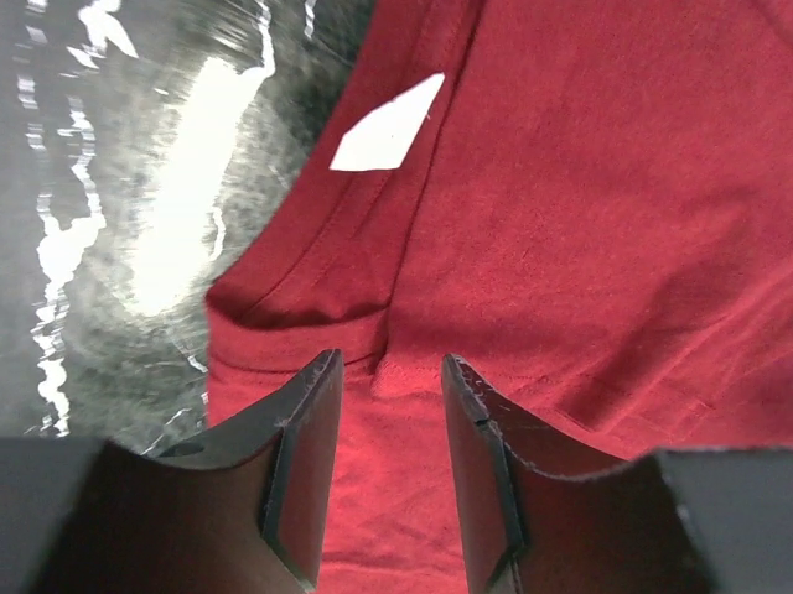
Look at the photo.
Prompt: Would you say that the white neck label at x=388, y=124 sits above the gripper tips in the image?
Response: Yes.

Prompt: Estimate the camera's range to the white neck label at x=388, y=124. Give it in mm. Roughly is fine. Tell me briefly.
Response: About 150 millimeters.

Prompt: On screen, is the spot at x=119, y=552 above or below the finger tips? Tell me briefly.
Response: In the photo, the spot at x=119, y=552 is below the finger tips.

